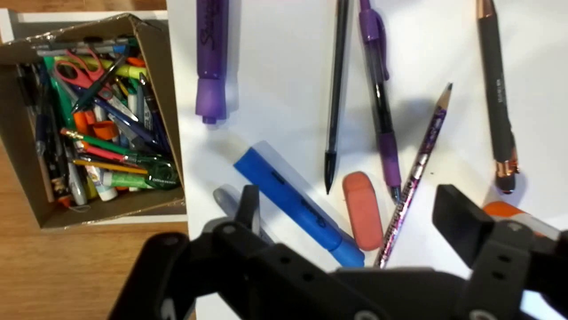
Hey, the place where the purple marker at 214,88 is: how would the box at 156,202 have to move to get there, in the camera's left/right, up/down and forward/back?
Right by 0.131 m, up by 0.099 m and back by 0.245 m.

Toward the red scissors: does the blue marker at 253,167 go closer to the camera or farther from the camera?
Farther.

In terms of width, is the pink eraser smaller than 0.04 m? Write 1 for yes and 0 for no.
1

Which way across the photo must the pink eraser be dragged so that it reaches the box at 156,202? Answer right or left.
Left.

Is the blue marker at 253,167 to the right of the red scissors or to the left of it, in the image?
Right.

Taking the purple marker at 214,88 as the starting point, is the blue marker at 253,167 up or down in the frame?
Down.

